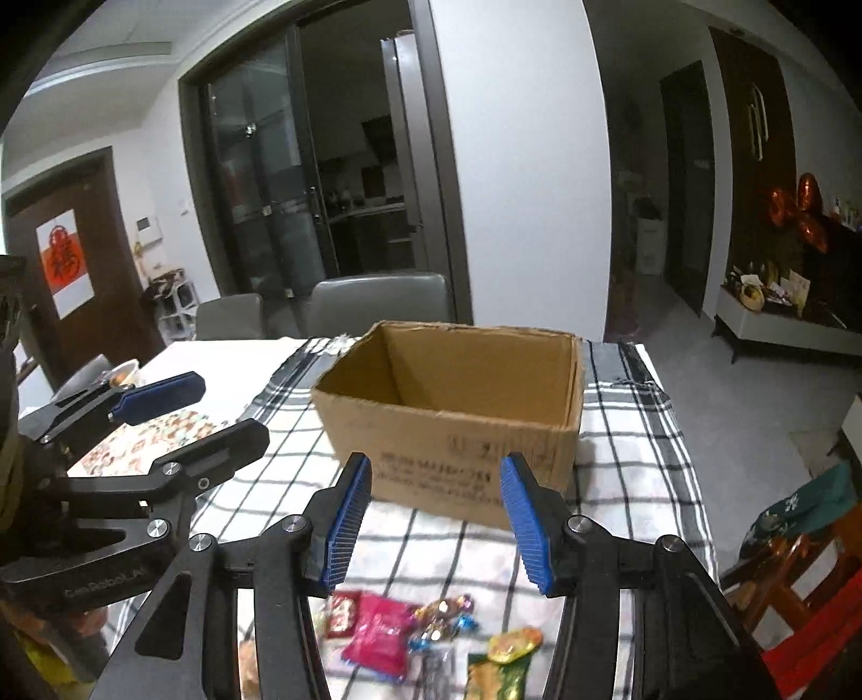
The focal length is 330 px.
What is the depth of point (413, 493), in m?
0.316
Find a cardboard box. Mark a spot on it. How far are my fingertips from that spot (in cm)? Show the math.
Where the fingertips would meet: pixel (439, 462), depth ≈ 12.9 cm
Cardboard box: pixel (501, 402), depth ≈ 39.2 cm
Ahead = object depth - fingertip depth = 39.2 - 12.9 = 26.3 cm
Right of the fingertips ≈ 7.7 cm
Down from the fingertips ≈ 0.1 cm
Total distance = sqrt(ahead^2 + right^2 + down^2) = sqrt(26.3^2 + 7.7^2 + 0.1^2) = 27.4 cm
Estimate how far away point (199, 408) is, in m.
0.570
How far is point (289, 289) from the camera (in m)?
1.761
